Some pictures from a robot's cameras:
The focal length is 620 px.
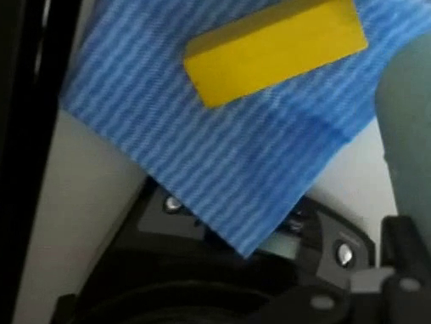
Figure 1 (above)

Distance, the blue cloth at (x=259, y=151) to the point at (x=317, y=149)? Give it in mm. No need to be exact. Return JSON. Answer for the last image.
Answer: {"estimate_mm": 30}
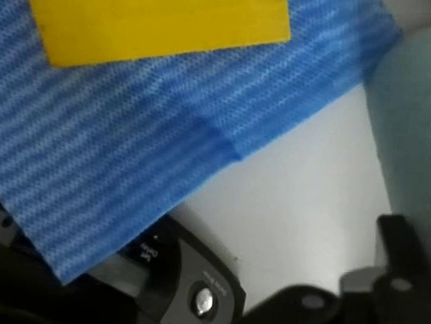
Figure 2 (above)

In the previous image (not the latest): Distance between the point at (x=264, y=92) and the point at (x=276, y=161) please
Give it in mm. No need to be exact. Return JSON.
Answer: {"estimate_mm": 36}
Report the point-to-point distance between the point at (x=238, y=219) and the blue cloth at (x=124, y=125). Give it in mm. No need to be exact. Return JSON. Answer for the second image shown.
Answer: {"estimate_mm": 70}
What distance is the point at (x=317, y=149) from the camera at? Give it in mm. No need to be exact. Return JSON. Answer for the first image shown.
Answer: {"estimate_mm": 328}
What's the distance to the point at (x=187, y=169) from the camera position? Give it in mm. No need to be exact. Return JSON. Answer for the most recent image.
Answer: {"estimate_mm": 256}
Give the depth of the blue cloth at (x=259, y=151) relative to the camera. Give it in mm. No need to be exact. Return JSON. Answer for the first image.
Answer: {"estimate_mm": 331}
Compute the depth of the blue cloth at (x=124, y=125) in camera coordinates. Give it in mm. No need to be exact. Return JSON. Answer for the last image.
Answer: {"estimate_mm": 255}
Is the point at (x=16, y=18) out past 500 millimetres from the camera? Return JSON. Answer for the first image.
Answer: {"estimate": false}
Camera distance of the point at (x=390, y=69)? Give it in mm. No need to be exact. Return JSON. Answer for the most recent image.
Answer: {"estimate_mm": 222}
